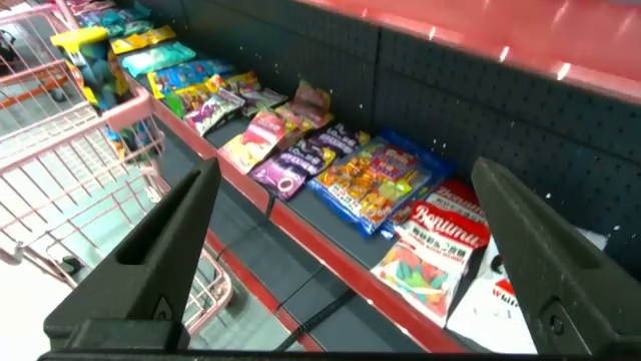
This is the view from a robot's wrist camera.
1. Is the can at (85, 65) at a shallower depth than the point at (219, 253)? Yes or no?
yes
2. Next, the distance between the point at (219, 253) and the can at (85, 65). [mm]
Around 696 millimetres, point to point.
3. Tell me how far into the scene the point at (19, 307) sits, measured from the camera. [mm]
The depth is 1064 millimetres.
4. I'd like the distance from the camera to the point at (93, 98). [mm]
Roughly 486 millimetres from the viewpoint.
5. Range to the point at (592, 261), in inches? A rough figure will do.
It's about 3 inches away.
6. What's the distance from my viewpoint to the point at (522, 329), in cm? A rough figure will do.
It's about 44 centimetres away.
